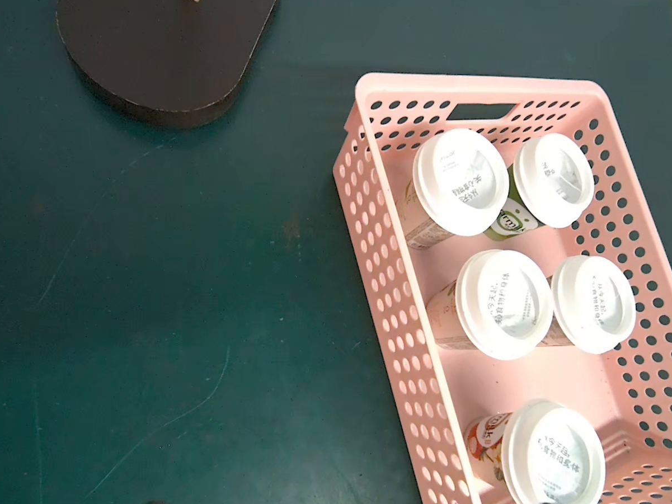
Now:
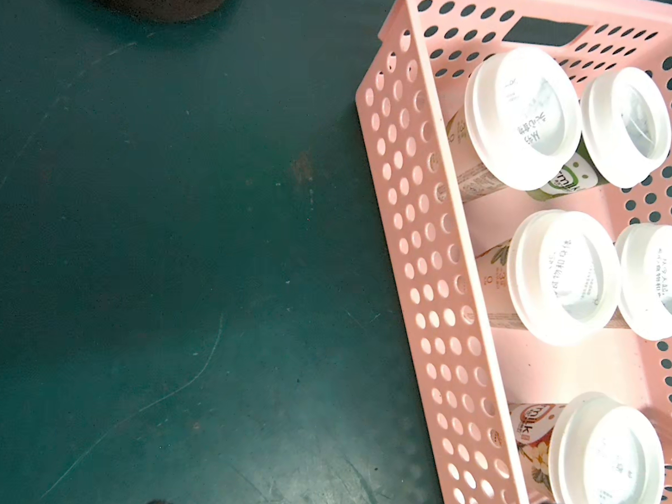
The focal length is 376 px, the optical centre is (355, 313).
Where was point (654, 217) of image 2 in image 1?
[600, 249]
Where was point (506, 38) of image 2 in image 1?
[449, 118]
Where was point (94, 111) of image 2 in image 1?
[131, 197]
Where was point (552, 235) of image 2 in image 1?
[488, 270]
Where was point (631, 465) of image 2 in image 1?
[577, 461]
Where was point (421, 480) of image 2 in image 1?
[401, 484]
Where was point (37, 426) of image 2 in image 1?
[86, 438]
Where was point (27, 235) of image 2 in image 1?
[82, 292]
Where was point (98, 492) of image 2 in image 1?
[131, 492]
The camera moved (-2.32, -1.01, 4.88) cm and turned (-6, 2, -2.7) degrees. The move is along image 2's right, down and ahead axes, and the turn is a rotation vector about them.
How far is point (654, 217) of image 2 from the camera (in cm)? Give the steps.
Same point in image 1: (600, 249)
Lens distortion: small
With the camera's turn undone = (600, 249) rotated by (6, -2, 2.7) degrees = (590, 221)
Parallax in x = 590 - 654 = -64 px
Pixels from centre = 590 - 355 = 235 px
Depth = (focal length · move right - pixels from centre · move ahead) / parallax = (376 · (-2.32) - 235 · 4.88) / (-64) = (-872.32 - 1146.8) / (-64) = -2019.12 / (-64) = 31.5 cm
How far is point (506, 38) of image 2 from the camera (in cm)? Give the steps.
Same point in image 1: (449, 118)
Lens distortion: small, but non-square pixels can throw off triangulation
Estimated depth ≈ 26.6 cm
